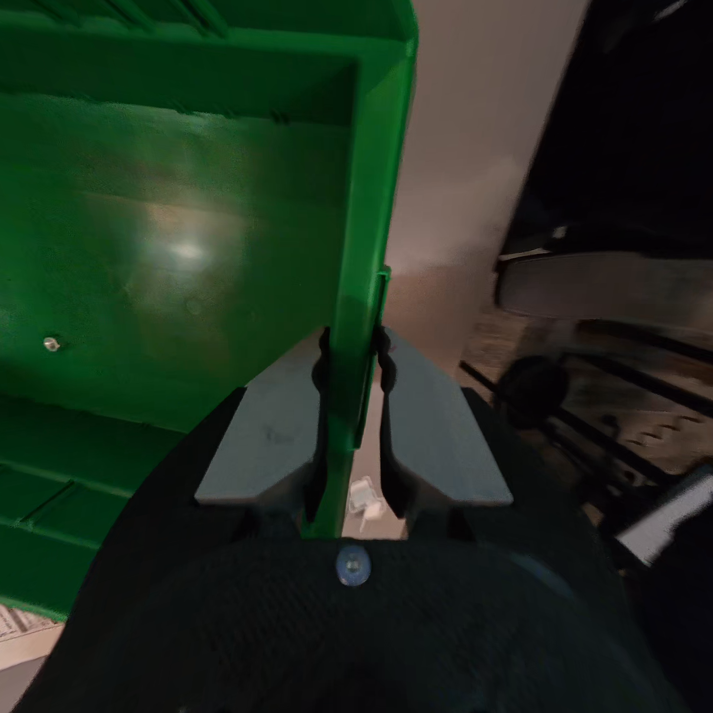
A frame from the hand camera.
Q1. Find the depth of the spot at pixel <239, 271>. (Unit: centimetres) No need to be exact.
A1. 16 cm.

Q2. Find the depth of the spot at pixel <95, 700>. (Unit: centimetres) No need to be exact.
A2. 4 cm.

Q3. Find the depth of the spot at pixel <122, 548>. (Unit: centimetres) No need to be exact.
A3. 6 cm.

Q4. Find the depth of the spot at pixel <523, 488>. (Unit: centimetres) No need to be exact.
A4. 7 cm.

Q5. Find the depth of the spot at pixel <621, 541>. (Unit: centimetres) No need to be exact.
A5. 50 cm.

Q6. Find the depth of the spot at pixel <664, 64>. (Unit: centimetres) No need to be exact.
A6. 27 cm.

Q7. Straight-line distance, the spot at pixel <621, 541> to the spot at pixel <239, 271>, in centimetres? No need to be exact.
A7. 71 cm.

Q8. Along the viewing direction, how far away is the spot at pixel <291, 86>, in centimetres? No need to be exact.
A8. 10 cm.

